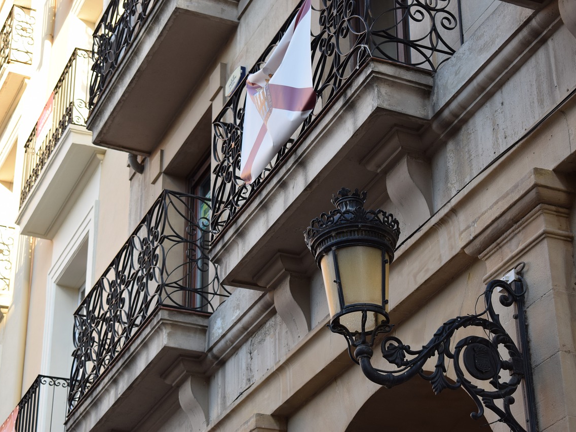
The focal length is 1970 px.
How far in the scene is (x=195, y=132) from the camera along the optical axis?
18.4 metres

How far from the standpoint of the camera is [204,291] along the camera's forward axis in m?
15.3

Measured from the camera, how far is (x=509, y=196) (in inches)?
350

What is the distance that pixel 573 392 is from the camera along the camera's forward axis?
26.2 feet

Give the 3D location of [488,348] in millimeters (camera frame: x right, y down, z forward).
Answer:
(857, 567, 8396)

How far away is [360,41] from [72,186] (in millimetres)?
14642

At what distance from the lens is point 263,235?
12.4 metres

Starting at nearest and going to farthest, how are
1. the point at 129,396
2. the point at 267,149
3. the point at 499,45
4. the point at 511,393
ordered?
the point at 511,393 → the point at 499,45 → the point at 267,149 → the point at 129,396

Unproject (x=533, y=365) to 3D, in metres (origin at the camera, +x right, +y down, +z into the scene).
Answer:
(1.05, 0.64, 8.42)

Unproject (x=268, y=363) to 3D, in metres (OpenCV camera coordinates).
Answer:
(-0.13, 1.01, 13.41)

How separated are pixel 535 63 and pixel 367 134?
1.60 meters

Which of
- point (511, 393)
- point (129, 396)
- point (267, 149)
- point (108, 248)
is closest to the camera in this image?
point (511, 393)

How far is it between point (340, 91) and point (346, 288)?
2802 mm

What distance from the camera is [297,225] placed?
12220 mm

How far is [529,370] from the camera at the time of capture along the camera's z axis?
8.39 meters

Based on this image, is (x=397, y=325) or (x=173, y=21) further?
(x=173, y=21)

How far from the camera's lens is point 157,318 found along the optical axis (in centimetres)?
1476

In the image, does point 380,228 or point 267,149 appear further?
point 267,149

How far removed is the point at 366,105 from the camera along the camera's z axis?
10.6 meters

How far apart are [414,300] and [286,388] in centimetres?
226

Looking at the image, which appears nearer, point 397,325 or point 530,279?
point 530,279

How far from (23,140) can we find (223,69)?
14153 millimetres

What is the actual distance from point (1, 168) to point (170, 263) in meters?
16.3
